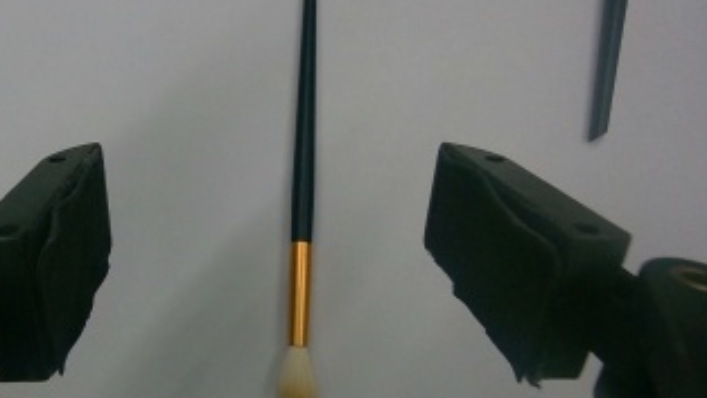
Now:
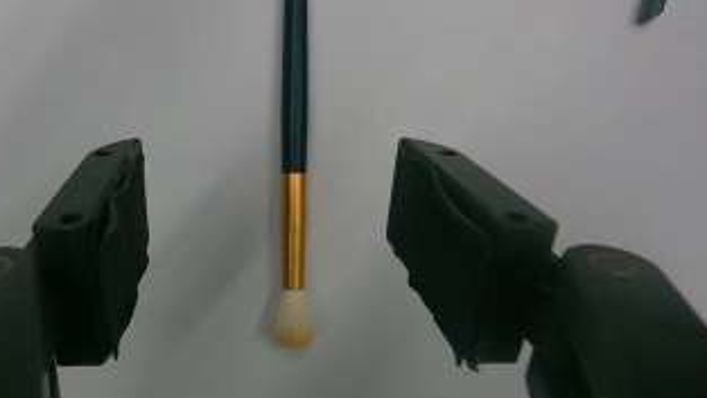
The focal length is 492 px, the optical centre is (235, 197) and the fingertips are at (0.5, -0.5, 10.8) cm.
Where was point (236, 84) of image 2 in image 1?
[252, 168]
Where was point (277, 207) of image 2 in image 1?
[285, 273]
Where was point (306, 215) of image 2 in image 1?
[311, 281]
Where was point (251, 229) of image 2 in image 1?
[260, 291]
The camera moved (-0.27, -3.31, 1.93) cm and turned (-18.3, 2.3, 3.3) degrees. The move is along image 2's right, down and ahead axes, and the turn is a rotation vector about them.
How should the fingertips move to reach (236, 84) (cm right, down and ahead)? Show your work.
Match in image 1: (252, 168)
Lens distortion: small
Without the rotation = (252, 168) rotated by (18.3, -2.3, -3.3) degrees = (226, 1)
Disparity in y = 1 - 84 = -83 px
Pixels from centre = 1 - 197 = -196 px
Depth = (focal length * move down - pixels from centre * move ahead) / disparity = (492 * (-3.31) - (-196) * 1.93) / (-83) = (-1628.52 - (-378.28)) / (-83) = -1250.24 / (-83) = 15.1 cm
Right of the camera = (x - centre x) * depth / focal length = (236 - 235) * 15.1 / 492 = 0.0 cm
Down from the camera = (y - centre y) * depth / focal length = (84 - 197) * 15.1 / 492 = -3.5 cm
From the fingertips = (right, down, depth) - fingertips = (0.0, -3.5, 15.1) - (0.5, -0.5, 10.8) = (-0.5, -3.0, 4.3) cm
Would closing now pinch that exact spot? no
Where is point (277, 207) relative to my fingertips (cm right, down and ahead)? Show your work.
Match in image 1: (285, 273)
Lens distortion: small
Without the rotation = (285, 273) rotated by (18.3, -2.3, -3.3) degrees = (265, 112)
Disparity in y = 112 - 207 = -95 px
Pixels from centre = 112 - 197 = -85 px
Depth = (focal length * move down - pixels from centre * move ahead) / disparity = (492 * (-3.31) - (-85) * 1.93) / (-95) = (-1628.52 - (-164.05)) / (-95) = -1464.47 / (-95) = 15.4 cm
Right of the camera = (x - centre x) * depth / focal length = (277 - 235) * 15.4 / 492 = 1.3 cm
Down from the camera = (y - centre y) * depth / focal length = (207 - 197) * 15.4 / 492 = 0.3 cm
From the fingertips = (right, down, depth) - fingertips = (1.3, 0.3, 15.4) - (0.5, -0.5, 10.8) = (0.8, 0.8, 4.6) cm
Would closing now pinch that exact spot? no
